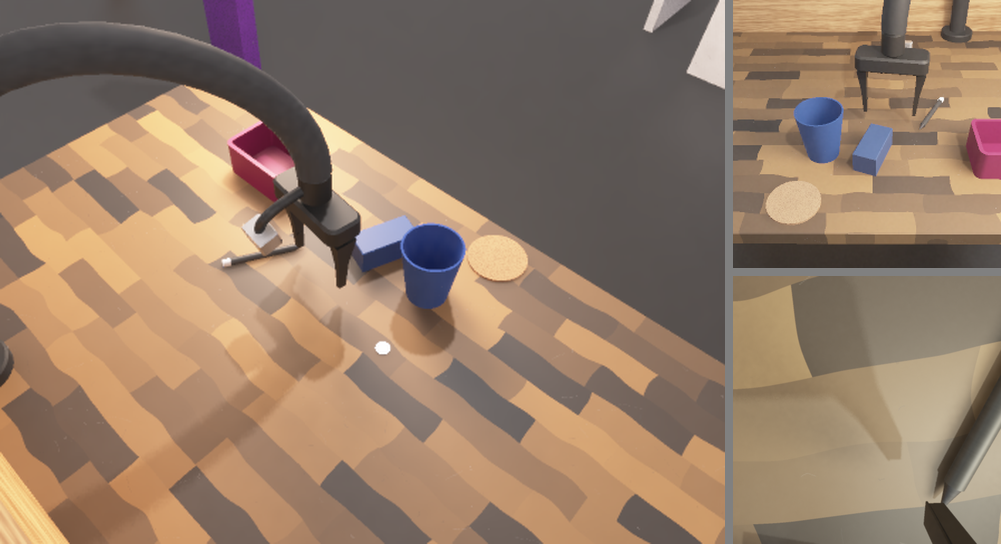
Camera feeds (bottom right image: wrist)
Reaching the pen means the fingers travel 3.0 in to the right, 1.2 in up and 0.8 in forward.
